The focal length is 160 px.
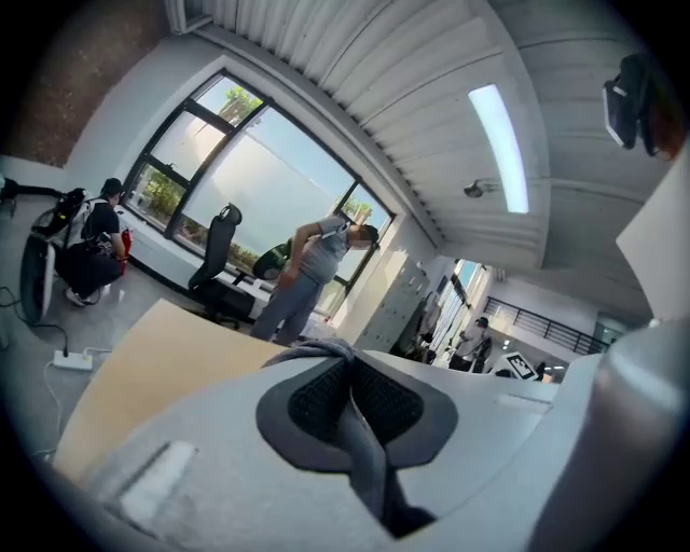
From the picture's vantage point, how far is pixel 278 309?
3.679ft

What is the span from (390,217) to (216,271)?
2.54 m

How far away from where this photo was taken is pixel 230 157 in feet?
4.66

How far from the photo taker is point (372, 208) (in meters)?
2.48

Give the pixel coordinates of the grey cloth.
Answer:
[367, 458]

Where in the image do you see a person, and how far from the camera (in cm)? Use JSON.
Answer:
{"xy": [307, 270], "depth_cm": 113.6}

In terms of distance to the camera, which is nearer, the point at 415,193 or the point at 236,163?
the point at 236,163

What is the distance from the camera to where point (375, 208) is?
251.2 centimetres

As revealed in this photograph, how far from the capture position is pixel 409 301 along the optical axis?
7.550ft

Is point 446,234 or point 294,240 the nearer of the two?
point 294,240

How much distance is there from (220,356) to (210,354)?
0.03m

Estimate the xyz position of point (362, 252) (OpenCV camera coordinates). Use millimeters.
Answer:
(253, -316, 2584)

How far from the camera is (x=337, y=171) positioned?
6.834ft

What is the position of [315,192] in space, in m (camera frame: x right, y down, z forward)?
(-0.425, -1.075, 2.030)

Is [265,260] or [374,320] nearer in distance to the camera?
[265,260]

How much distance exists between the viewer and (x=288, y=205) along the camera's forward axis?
6.298 ft

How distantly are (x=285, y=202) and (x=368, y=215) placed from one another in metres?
1.25

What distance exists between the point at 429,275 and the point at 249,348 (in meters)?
3.37

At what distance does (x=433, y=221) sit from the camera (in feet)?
8.67
